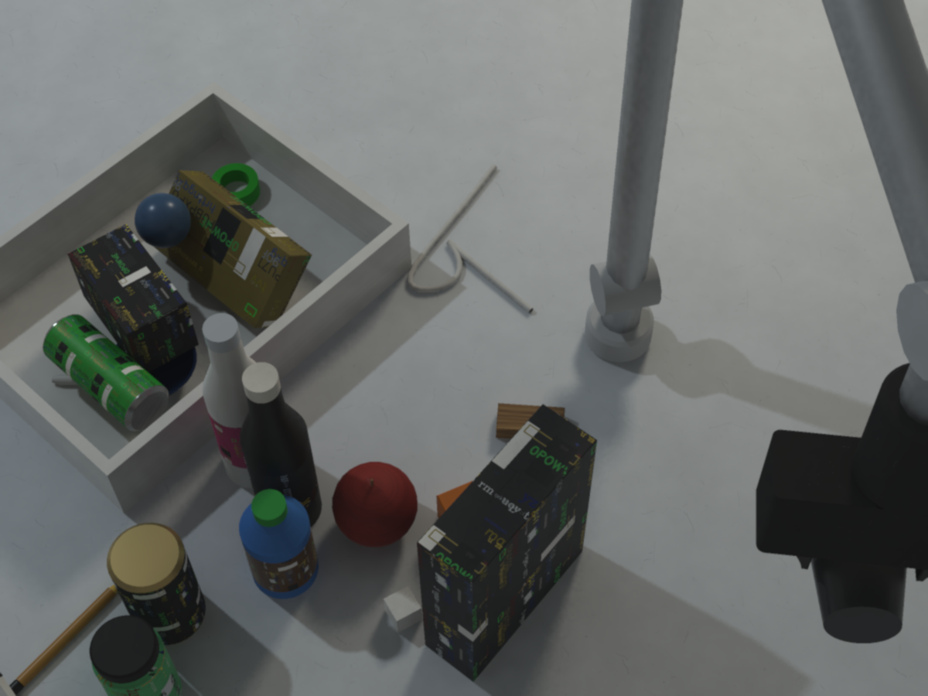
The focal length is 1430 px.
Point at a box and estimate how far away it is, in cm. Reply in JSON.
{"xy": [134, 298], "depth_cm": 139.5}
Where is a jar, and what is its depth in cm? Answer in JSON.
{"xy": [133, 660], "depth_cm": 117.4}
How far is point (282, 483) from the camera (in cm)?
127.8
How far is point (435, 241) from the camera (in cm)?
155.1
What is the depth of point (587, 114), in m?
1.661
